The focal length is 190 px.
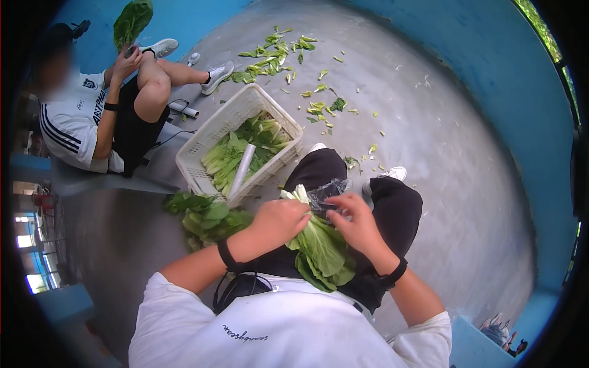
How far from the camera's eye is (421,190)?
3.261 ft

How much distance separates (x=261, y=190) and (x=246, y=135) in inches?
12.49

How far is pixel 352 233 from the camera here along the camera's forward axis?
34.4 cm

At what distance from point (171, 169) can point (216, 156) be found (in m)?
0.477

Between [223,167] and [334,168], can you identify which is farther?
[223,167]

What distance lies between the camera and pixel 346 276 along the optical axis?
0.371 meters

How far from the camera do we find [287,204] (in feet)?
1.140

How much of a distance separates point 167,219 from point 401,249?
4.150 ft

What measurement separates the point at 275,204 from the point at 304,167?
0.162m

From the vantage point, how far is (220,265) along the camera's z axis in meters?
0.302

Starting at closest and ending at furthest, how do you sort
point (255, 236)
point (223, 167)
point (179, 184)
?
point (255, 236) → point (223, 167) → point (179, 184)

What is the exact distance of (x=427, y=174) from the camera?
3.299 ft

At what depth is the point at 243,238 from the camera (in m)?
0.325

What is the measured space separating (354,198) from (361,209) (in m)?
0.038

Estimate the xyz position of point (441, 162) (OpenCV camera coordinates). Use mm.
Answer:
(979, -83, 1008)

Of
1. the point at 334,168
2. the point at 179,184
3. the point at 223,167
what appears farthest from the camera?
the point at 179,184

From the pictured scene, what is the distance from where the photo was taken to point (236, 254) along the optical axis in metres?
0.310

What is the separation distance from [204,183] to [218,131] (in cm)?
27.3

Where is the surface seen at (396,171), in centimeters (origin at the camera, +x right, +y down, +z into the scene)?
(54.2, -1.6, 93.7)

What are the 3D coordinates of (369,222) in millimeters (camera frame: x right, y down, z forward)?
(143, 94, 349)

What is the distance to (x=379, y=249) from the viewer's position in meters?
0.318

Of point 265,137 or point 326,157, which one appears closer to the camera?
point 326,157
